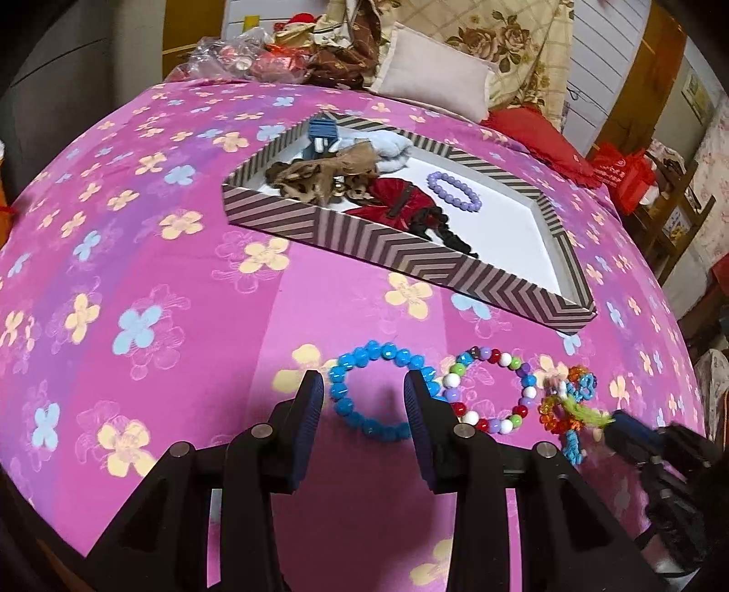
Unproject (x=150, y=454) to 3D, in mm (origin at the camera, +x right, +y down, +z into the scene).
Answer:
(-115, 79, 101)

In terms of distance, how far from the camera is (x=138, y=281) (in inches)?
6.15

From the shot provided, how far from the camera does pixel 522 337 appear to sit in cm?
20.1

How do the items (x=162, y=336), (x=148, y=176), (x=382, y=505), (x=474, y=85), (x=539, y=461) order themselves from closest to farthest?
1. (x=539, y=461)
2. (x=382, y=505)
3. (x=162, y=336)
4. (x=148, y=176)
5. (x=474, y=85)

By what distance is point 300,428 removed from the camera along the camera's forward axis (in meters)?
0.080

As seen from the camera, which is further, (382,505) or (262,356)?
(262,356)

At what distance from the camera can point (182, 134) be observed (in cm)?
29.8

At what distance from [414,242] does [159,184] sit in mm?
272

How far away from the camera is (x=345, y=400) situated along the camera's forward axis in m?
0.142

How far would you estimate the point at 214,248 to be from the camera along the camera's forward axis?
0.188 m

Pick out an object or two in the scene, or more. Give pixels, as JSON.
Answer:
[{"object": "blue bracelet", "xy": [378, 392]}]

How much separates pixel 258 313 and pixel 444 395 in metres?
0.124

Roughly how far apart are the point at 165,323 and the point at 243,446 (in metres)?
0.125

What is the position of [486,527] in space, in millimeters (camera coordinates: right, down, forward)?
(26, 47, 42)

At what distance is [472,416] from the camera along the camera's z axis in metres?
0.147

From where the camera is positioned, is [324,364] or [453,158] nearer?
[324,364]

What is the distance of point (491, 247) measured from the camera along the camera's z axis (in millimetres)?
259

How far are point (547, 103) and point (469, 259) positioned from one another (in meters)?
1.110
